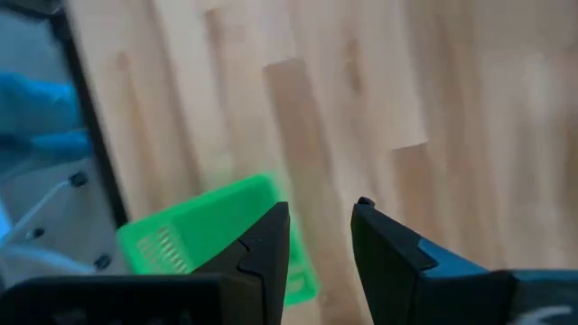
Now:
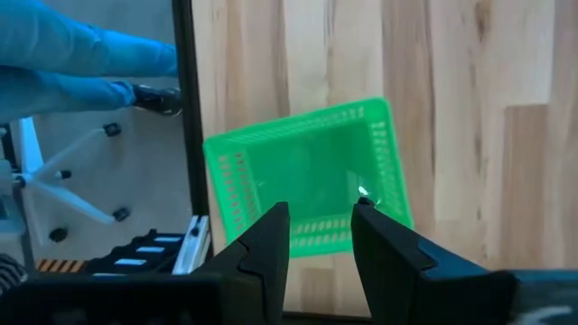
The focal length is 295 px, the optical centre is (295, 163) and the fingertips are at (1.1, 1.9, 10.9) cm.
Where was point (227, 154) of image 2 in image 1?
[147, 235]
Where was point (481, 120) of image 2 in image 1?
[372, 166]
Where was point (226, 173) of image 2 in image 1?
[147, 254]
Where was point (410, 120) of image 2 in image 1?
[310, 177]
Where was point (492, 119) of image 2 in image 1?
[381, 163]
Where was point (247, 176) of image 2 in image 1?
[173, 247]
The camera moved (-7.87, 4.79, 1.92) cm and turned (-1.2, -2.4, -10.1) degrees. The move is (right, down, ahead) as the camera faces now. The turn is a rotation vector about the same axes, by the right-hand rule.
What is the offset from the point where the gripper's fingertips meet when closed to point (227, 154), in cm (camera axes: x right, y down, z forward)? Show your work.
Match in image 1: (147, 235)
Lens distortion: small
Corrected for the turn = (147, 235) rotated by (1.2, 2.4, 10.1) degrees = (153, 202)
Disparity in x = 153 − 227 = -74 px
Pixels from centre = 153 − 295 = -142 px
Depth = (focal length × move right − pixels from centre × move ahead) / disparity = (295 × (-7.87) − (-142) × 1.92) / (-74) = (-2321.65 − (-272.64)) / (-74) = -2049.01 / (-74) = 27.7 cm
Right of the camera = (x − centre x) × depth / focal length = (227 − 295) × 27.7 / 295 = -6.4 cm
Down from the camera = (y − centre y) × depth / focal length = (154 − 163) × 27.7 / 295 = -0.8 cm
Offset = (right, down, depth) − fingertips = (-6.4, -0.8, 27.7) − (1.1, 1.9, 10.9) = (-7.5, -2.7, 16.8) cm
Between the fingers? no
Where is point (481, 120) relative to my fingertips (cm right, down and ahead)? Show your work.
Match in image 1: (372, 166)
Lens distortion: small
Corrected for the turn = (372, 166) rotated by (1.2, 2.4, 10.1) degrees = (384, 175)
Disparity in x = 384 − 481 = -97 px
Pixels from centre = 384 − 295 = 89 px
Depth = (focal length × move right − pixels from centre × move ahead) / disparity = (295 × (-7.87) − 89 × 1.92) / (-97) = (-2321.65 − 170.88) / (-97) = -2492.53 / (-97) = 25.7 cm
Right of the camera ≈ 16.4 cm
Down from the camera ≈ -3.8 cm
Offset = (right, down, depth) − fingertips = (16.4, -3.8, 25.7) − (1.1, 1.9, 10.9) = (15.3, -5.7, 14.8) cm
Between the fingers? no
